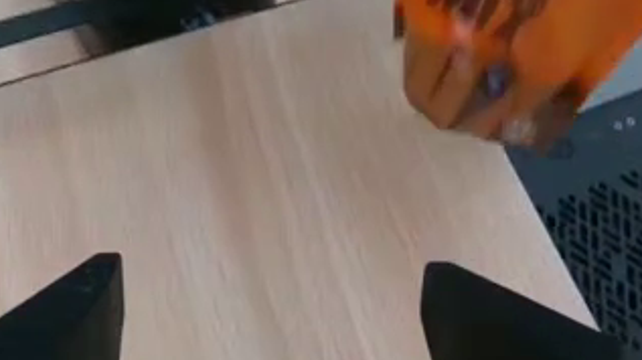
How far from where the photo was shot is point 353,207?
23.5 centimetres

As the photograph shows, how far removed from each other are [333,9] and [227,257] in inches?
4.42

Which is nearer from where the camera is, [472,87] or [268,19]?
[472,87]

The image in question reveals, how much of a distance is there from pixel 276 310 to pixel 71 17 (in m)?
0.124

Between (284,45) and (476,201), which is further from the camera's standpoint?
(284,45)

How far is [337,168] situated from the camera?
24.0 centimetres

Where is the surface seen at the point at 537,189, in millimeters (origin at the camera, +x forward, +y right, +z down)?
(596, 180, 8)

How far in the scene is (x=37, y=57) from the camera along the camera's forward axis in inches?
10.34

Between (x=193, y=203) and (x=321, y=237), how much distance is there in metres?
0.047

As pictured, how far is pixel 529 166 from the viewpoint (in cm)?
60.3

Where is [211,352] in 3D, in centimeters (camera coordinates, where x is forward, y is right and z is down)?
(21.1, -3.6, 5.6)

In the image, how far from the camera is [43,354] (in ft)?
0.217

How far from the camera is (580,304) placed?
0.742ft

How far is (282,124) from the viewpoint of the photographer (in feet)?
0.809

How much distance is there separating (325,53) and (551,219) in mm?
385

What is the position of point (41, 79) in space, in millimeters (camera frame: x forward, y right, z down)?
(247, -111, -40)

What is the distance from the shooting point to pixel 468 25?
0.616 feet

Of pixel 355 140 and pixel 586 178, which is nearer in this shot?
pixel 355 140

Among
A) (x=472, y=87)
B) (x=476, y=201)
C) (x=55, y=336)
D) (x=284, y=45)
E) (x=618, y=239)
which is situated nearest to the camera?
(x=55, y=336)

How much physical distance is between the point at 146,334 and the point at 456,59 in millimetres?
130

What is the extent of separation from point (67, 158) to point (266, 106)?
0.254 feet

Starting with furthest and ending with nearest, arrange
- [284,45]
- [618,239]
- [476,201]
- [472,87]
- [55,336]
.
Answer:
[618,239], [284,45], [476,201], [472,87], [55,336]

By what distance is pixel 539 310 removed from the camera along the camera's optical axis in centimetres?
9.3
